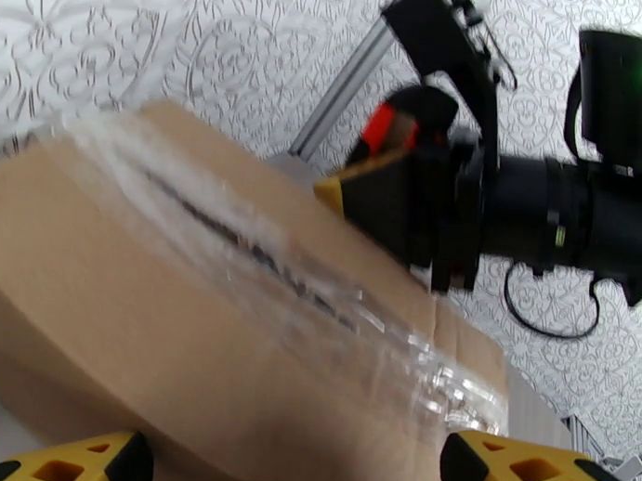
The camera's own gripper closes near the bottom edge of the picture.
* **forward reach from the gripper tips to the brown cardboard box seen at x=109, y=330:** 1.6 cm
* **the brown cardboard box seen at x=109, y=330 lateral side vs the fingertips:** left
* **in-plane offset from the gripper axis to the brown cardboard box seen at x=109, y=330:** left: 4.9 cm, then up: 2.9 cm
